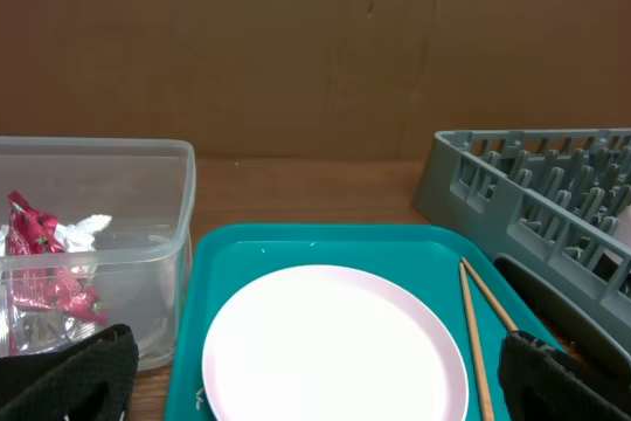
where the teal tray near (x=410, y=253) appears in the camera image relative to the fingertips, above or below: above
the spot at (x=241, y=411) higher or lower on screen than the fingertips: lower
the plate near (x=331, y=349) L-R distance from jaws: right: 9 mm
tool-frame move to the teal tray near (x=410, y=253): right: 100 mm, down: 155 mm, forward: 289 mm
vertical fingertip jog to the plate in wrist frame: down: 151 mm
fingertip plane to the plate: 145 mm
